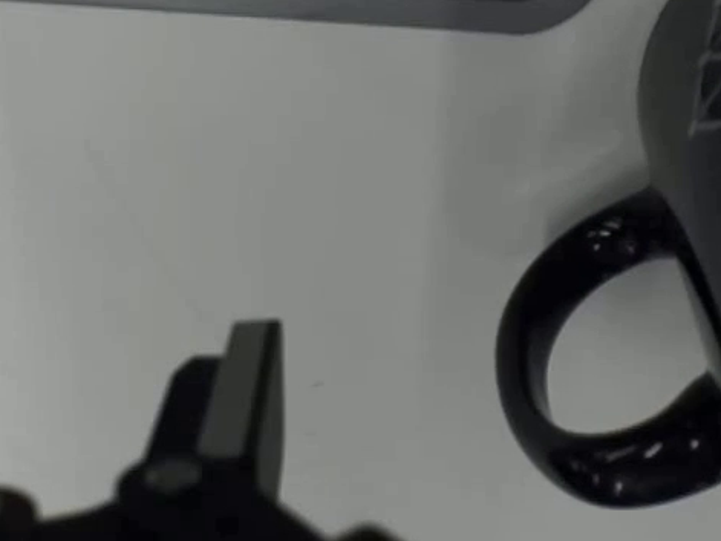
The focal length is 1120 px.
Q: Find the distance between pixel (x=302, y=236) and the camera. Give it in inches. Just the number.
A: 10.4
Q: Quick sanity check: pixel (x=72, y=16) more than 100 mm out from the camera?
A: yes
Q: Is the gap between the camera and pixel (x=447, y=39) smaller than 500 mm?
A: yes
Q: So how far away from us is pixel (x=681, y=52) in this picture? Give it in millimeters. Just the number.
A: 191
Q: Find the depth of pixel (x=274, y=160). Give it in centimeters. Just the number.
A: 25.4
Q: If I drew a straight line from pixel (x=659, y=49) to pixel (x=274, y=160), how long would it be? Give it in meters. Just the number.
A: 0.090
